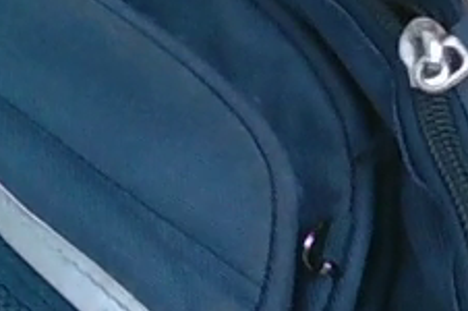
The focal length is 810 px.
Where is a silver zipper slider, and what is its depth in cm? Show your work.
Location: (440, 61)
Endpoints: (406, 25), (454, 85)
Span in pixels = sqrt((454 - 406)**2 + (85 - 25)**2) = 77 px
Real span ~ 1.4 cm
Depth = focal length * real span / span in pixels = 810 * 1.4 / 77 = 14.7 cm
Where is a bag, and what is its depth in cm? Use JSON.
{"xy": [52, 123], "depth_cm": 16.8}
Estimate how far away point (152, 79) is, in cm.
16.7
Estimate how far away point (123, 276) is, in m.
0.151
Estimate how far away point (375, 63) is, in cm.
15.8
